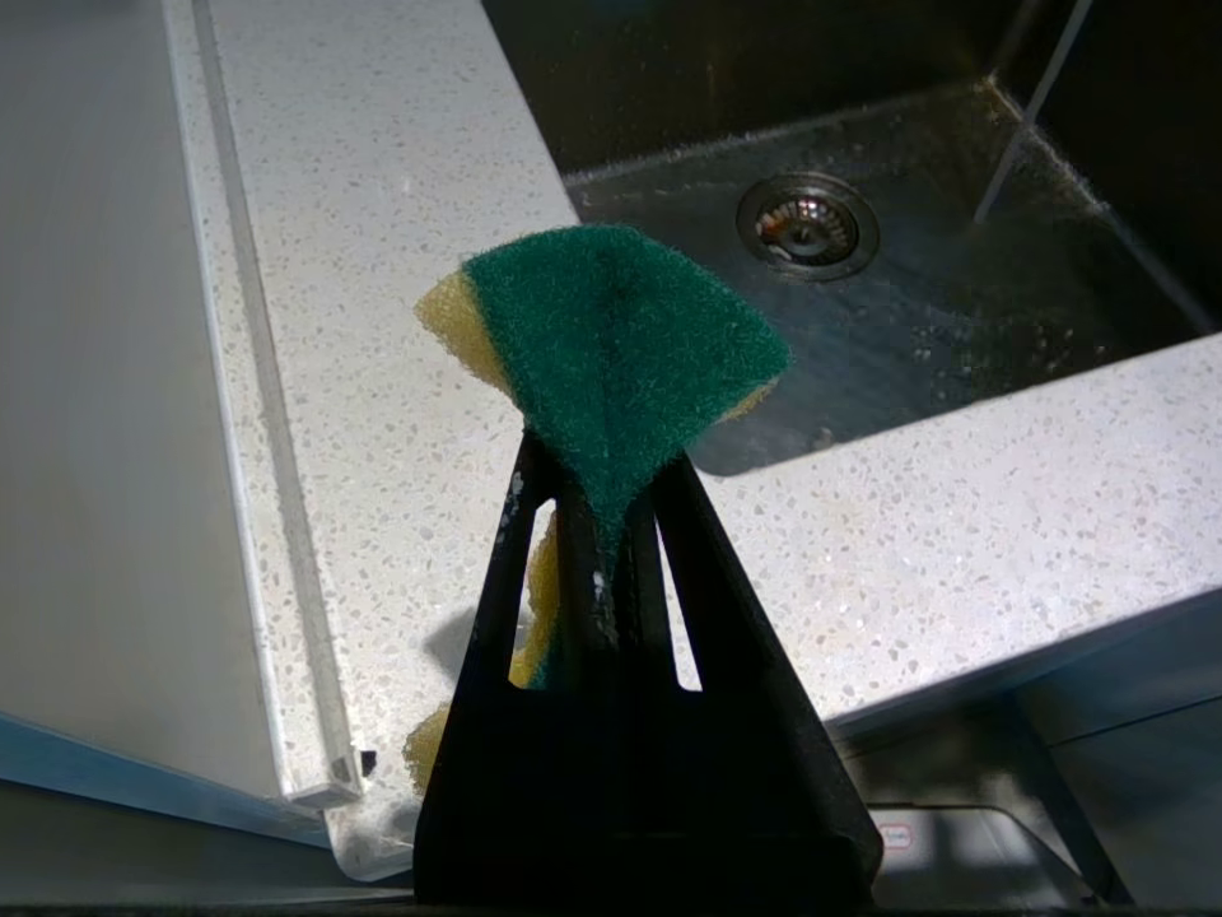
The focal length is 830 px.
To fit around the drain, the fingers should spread 0.116 meters.
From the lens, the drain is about 0.687 meters away.
